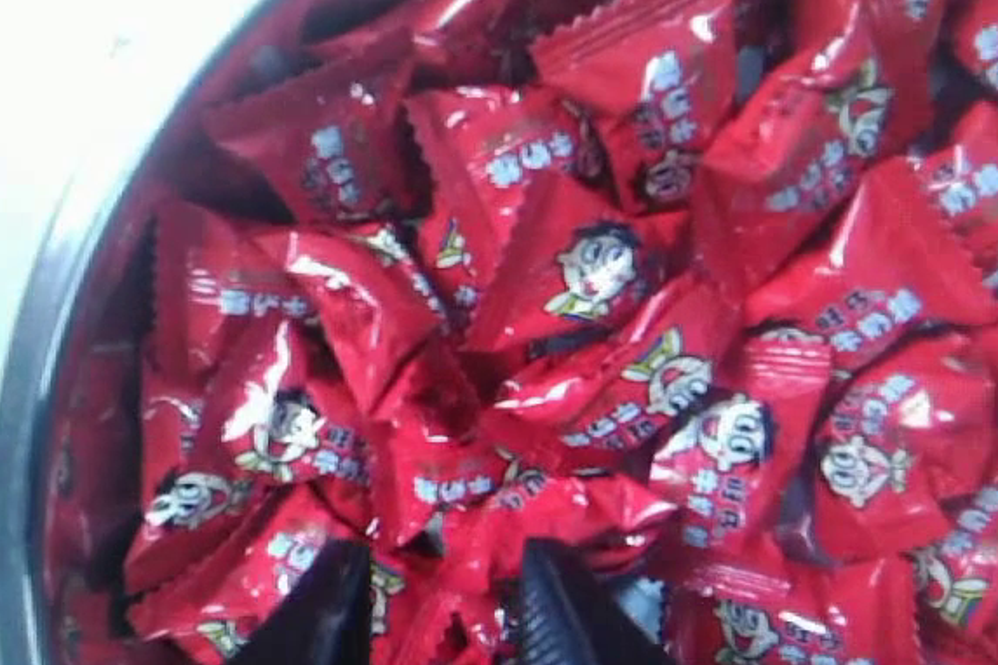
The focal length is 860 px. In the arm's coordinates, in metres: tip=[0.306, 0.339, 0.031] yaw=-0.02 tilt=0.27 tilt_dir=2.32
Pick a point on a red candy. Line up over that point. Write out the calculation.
Red candy: pixel (903, 446)
Spot straight below the gripper: (466, 552)
Error right in the picture ~ 0.067 m
Error up in the picture ~ 0.019 m
Picture right, in the arm's axes = (cos(yaw), sin(yaw)) = (cos(-0.02), sin(-0.02)) = (1.000, -0.020)
Picture up, in the arm's axes = (-sin(yaw), cos(yaw)) = (0.020, 1.000)
Move = error right * picture right + error up * picture up = 0.067 * (1.000, -0.020) + 0.019 * (0.020, 1.000) = (0.067, 0.018) m
Target = tip + move = (0.306, 0.339) + (0.067, 0.018) = (0.373, 0.357) m
Distance to move = sqrt(0.067**2 + 0.018**2) = 0.069 m
Lined up to begin with (within 0.02 m)? 0.069 >= 0.02, so no
